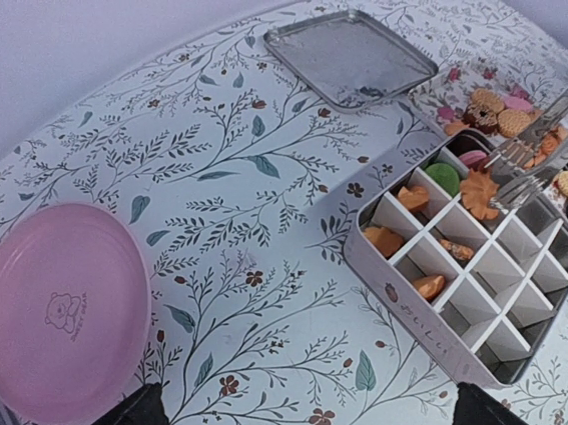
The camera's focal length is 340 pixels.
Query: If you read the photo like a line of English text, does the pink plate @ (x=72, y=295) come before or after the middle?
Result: before
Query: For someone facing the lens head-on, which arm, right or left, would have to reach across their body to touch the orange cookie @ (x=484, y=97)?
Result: right
